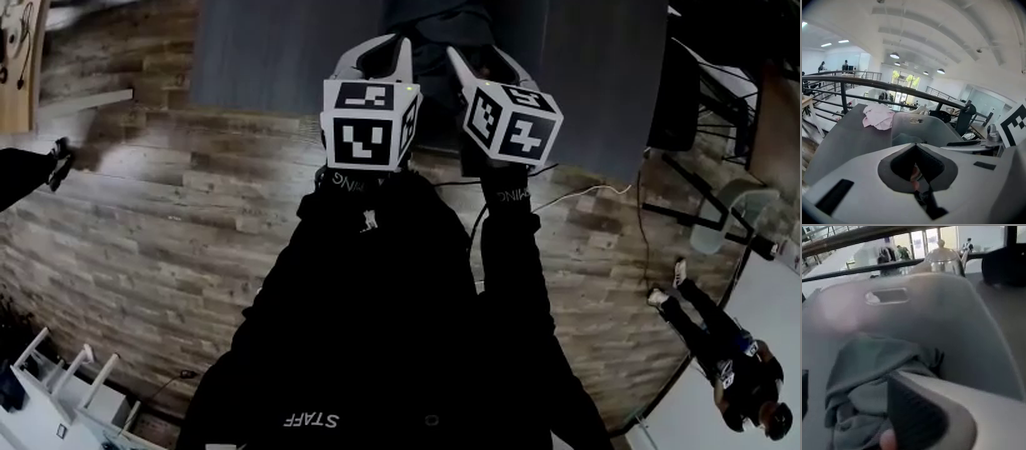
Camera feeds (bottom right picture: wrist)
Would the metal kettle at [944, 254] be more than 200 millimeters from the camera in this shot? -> Yes.
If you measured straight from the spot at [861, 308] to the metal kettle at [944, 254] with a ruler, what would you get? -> Around 30.7 centimeters.
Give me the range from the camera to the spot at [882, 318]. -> Around 29.1 centimeters.
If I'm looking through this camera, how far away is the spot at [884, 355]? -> Around 29.3 centimeters.
